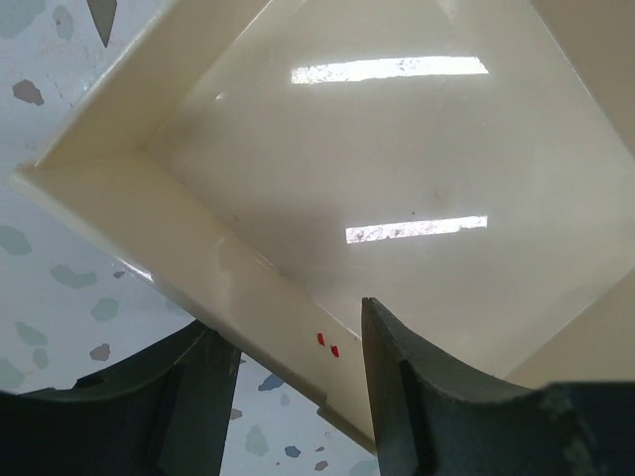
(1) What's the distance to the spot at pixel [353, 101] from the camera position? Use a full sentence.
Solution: The spot at pixel [353, 101] is at a depth of 6.4 in.
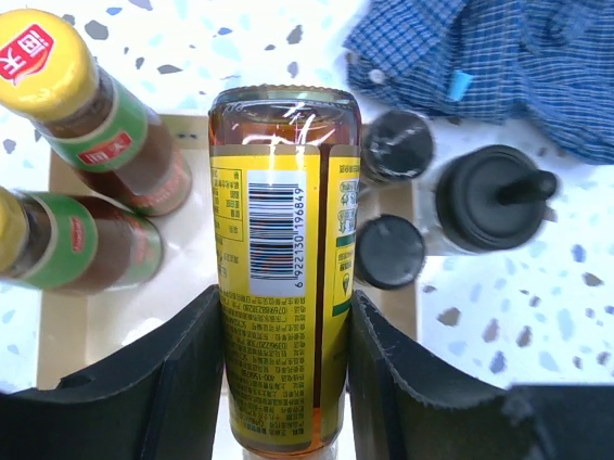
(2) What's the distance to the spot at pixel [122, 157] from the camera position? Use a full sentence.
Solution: The spot at pixel [122, 157] is at a depth of 7.3 in.
